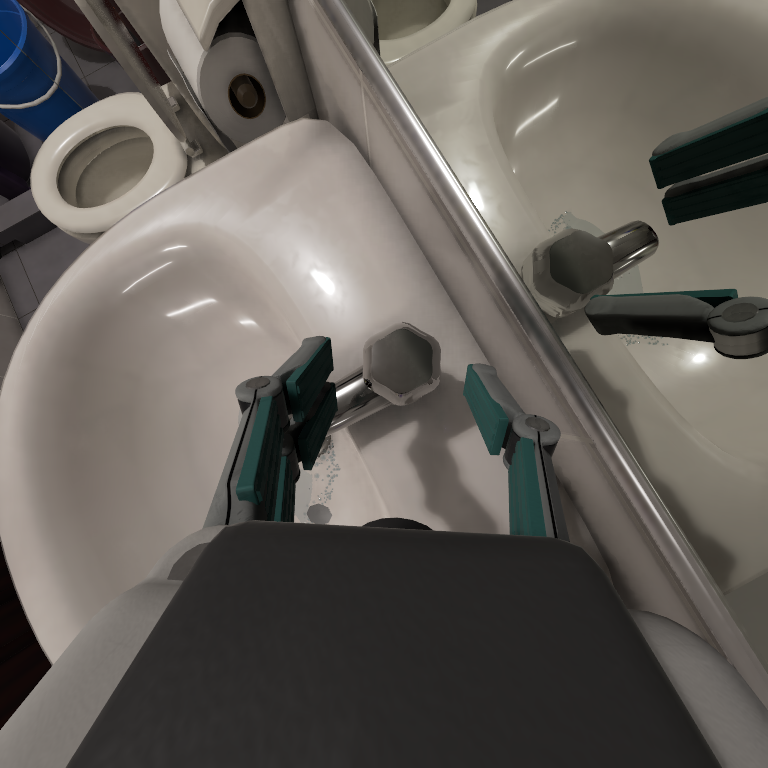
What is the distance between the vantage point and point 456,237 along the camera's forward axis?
18.8 centimetres

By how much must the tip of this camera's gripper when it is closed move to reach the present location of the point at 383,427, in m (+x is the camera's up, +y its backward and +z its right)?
(-0.035, -0.112, -0.008)

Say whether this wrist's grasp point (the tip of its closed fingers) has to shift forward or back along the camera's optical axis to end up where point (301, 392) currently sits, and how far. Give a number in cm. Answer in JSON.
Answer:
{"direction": "back", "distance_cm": 3.1}

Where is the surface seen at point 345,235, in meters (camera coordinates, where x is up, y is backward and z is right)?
(0.143, -0.261, -0.037)

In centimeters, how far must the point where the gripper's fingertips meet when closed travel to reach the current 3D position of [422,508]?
15.0

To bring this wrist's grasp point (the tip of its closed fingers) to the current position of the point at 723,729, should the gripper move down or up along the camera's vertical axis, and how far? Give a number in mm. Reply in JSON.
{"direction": "down", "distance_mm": 29}

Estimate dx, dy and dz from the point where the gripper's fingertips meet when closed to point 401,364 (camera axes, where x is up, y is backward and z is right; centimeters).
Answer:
(1.6, -3.2, 0.3)

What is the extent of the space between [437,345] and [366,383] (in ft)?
0.168

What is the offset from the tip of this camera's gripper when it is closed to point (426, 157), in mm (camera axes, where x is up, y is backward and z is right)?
(120, -7, 15)

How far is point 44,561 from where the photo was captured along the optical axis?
0.825 ft

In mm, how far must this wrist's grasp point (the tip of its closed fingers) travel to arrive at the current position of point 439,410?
120

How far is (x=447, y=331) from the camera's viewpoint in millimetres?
248

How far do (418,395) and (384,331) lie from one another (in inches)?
1.83

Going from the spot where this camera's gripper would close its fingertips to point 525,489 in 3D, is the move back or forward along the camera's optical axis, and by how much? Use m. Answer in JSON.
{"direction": "back", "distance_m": 0.061}

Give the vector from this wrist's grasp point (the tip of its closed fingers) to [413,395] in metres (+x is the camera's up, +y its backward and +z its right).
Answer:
(-0.003, -0.036, 0.011)

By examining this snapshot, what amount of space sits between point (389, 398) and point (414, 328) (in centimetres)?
4.8

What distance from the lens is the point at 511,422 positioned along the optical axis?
0.340 ft

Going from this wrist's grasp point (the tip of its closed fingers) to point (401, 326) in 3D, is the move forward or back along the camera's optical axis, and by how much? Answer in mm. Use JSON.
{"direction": "forward", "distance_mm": 39}

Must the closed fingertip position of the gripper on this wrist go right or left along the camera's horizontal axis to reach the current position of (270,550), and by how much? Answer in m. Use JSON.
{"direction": "left", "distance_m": 0.016}

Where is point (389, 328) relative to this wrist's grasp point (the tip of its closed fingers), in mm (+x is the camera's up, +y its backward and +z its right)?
(40, -42, -4)
